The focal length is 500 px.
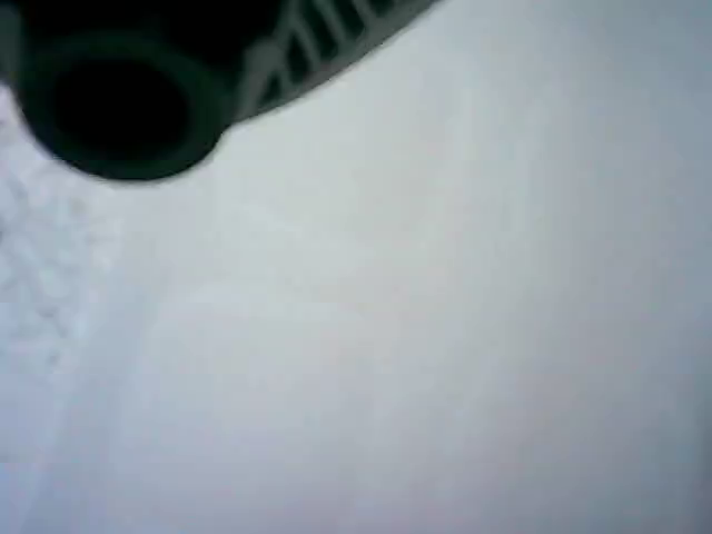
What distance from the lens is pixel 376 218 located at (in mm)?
250

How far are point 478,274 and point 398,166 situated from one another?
69 millimetres

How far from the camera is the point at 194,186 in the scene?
0.801 feet

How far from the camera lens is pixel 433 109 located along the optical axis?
0.242 meters

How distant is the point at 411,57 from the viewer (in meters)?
0.238

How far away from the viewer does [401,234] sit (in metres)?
0.252

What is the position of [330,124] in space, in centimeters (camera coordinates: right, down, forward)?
(-1.8, -6.9, 24.2)

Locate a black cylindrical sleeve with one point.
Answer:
(118, 106)

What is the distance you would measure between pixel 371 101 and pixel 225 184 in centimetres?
8.1

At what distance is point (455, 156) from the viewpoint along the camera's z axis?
0.247 meters

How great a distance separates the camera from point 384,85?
240 mm

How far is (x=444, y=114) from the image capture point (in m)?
0.243

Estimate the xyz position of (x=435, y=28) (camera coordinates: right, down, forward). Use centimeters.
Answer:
(3.2, -11.2, 23.6)

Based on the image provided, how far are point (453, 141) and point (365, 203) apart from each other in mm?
52
